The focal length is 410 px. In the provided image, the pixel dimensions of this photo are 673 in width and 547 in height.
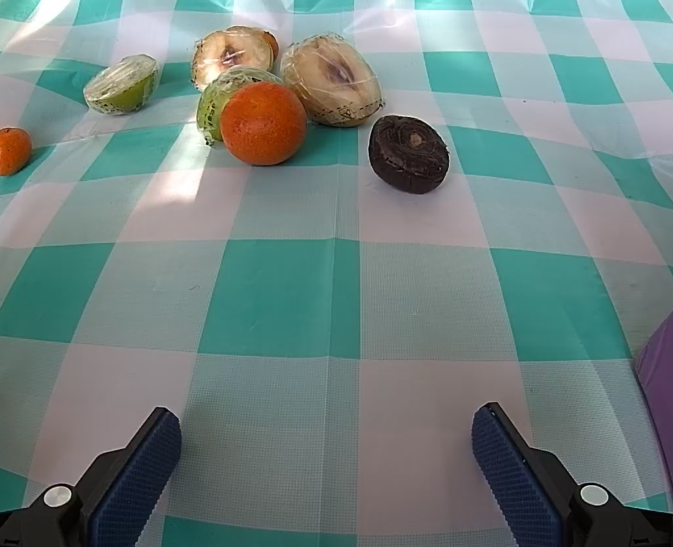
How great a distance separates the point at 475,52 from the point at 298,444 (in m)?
0.330

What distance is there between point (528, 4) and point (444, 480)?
0.404 metres

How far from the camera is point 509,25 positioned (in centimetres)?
29.6

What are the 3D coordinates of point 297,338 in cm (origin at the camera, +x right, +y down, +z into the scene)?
(-1.3, 2.2, 13.8)

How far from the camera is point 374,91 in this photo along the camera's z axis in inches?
9.08

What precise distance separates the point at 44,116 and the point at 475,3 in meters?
0.390

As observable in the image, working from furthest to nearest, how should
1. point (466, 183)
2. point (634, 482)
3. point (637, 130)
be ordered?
point (637, 130) → point (466, 183) → point (634, 482)

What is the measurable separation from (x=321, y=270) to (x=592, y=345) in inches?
4.45

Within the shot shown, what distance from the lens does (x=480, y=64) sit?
0.291 meters

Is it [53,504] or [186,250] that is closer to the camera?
[53,504]

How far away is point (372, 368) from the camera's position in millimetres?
130

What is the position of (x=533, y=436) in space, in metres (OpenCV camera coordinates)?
(0.065, 0.051, 0.112)

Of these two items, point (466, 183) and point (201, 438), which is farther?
point (466, 183)

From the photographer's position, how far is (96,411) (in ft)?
0.381

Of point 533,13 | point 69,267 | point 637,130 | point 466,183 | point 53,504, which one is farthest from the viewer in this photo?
point 533,13

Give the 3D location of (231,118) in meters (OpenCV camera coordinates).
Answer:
(-0.051, -0.077, 0.185)

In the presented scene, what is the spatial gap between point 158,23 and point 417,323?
0.357 m

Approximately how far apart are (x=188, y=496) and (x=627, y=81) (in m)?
0.412

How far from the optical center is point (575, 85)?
271 millimetres

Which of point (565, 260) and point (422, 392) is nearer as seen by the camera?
point (422, 392)

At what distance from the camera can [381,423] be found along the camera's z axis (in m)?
0.117

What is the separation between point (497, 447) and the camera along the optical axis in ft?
0.300

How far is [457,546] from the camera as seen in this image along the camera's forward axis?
0.298ft
